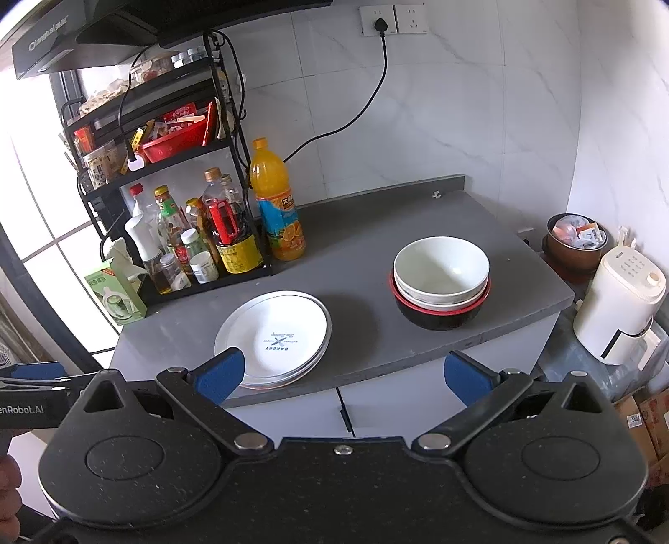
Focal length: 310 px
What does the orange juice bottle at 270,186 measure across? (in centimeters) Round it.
roughly 7 centimeters
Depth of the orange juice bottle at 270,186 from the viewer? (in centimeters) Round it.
roughly 61 centimeters
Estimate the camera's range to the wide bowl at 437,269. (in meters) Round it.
roughly 0.54 meters
